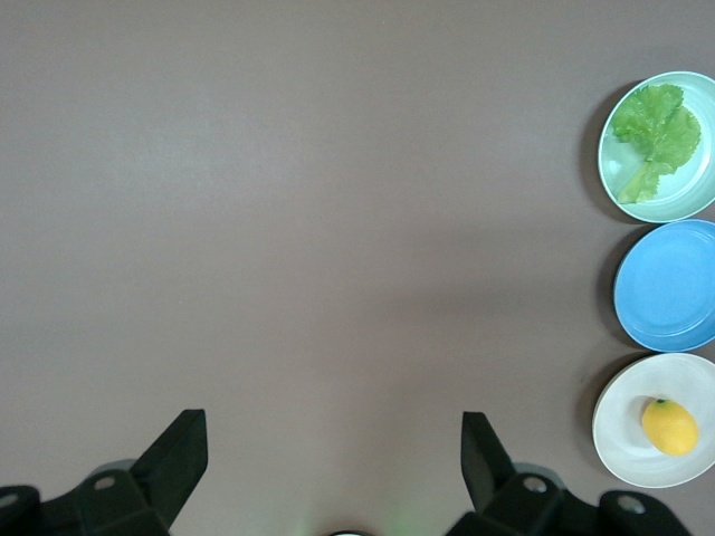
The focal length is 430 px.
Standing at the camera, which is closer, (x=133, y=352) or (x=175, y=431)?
(x=175, y=431)

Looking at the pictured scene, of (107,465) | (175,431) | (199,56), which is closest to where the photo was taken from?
(175,431)

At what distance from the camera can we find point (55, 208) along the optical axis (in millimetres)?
594

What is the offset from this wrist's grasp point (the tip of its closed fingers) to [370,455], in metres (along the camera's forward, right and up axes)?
(0.519, 0.025, -0.226)

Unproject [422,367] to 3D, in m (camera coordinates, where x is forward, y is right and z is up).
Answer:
(0.658, 0.094, -0.144)

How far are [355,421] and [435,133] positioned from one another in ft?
1.453

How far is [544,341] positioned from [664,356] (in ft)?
0.597

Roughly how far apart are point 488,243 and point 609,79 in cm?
27.3

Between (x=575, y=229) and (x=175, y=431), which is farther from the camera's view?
(x=575, y=229)

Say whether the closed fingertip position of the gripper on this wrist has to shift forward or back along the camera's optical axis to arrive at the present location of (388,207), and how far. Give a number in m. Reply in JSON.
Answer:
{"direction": "forward", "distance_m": 0.444}

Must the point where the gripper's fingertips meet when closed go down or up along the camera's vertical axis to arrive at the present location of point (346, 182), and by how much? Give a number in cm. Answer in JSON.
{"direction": "up", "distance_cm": 18.7}

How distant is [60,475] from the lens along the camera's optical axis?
67.1 cm

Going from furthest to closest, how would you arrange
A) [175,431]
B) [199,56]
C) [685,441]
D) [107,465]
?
[107,465] → [685,441] → [199,56] → [175,431]

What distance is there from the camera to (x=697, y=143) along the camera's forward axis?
59.0 centimetres

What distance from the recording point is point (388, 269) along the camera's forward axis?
62.6 centimetres

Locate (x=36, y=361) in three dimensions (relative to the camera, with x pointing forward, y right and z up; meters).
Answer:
(0.635, -0.481, -0.131)

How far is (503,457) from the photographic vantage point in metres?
0.119

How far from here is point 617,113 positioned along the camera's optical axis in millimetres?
575

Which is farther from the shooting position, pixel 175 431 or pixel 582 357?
pixel 582 357

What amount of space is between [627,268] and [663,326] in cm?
11.6

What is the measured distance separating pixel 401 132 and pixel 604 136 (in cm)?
27.7

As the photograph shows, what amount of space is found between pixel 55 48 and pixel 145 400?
49.8cm

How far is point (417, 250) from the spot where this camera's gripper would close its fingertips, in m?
0.476

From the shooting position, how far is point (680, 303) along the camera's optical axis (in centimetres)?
64.3

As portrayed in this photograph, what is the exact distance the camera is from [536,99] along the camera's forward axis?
1.927ft

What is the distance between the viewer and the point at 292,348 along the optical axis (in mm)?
645

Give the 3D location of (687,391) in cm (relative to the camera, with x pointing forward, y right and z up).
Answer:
(67.4, 51.3, -18.6)
